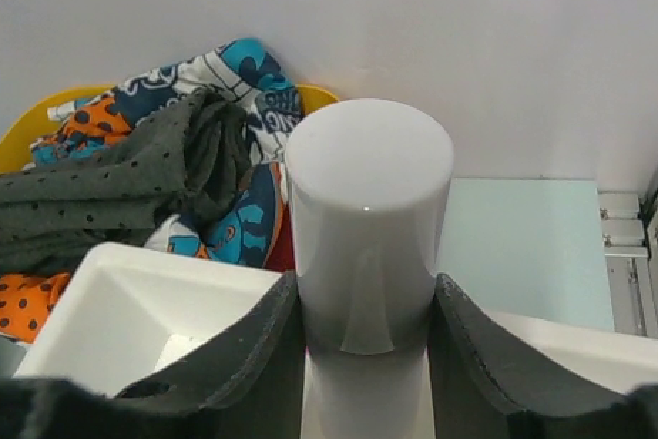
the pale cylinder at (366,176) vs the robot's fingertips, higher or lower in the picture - Higher.
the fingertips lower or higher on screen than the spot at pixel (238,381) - Higher.
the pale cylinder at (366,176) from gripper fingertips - 0.06 m.
